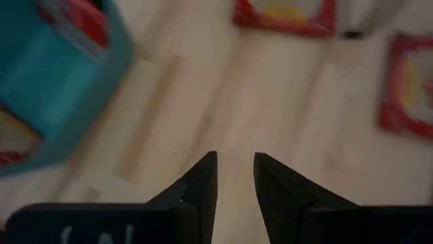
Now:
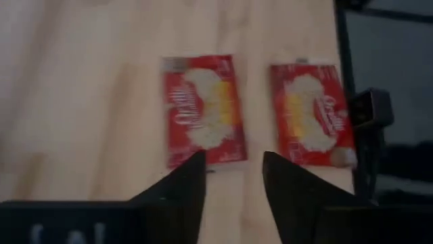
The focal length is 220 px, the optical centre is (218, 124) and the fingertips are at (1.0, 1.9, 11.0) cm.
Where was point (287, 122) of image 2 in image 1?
[397, 90]
